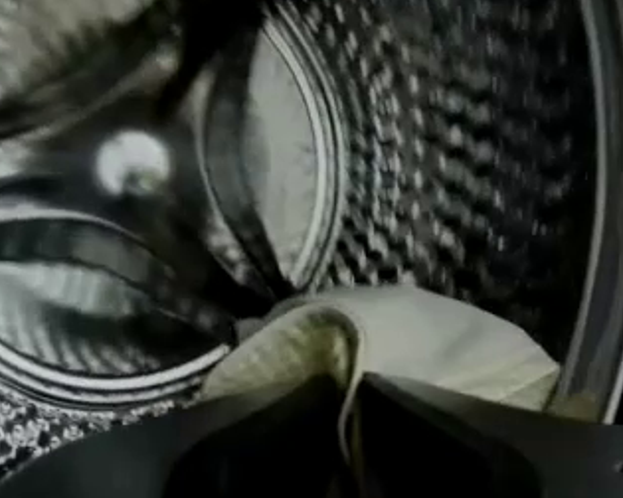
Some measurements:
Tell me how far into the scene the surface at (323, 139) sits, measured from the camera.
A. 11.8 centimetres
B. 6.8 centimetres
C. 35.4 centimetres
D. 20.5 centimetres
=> C. 35.4 centimetres
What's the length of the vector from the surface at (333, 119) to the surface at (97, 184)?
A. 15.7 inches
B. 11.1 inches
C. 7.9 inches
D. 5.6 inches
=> B. 11.1 inches
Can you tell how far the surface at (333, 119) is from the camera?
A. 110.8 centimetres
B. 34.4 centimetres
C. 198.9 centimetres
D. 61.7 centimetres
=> B. 34.4 centimetres
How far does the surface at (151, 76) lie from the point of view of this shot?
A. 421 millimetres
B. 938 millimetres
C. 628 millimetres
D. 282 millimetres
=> D. 282 millimetres
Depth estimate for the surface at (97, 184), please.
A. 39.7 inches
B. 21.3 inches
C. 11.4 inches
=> C. 11.4 inches
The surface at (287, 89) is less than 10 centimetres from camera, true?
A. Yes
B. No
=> B. No
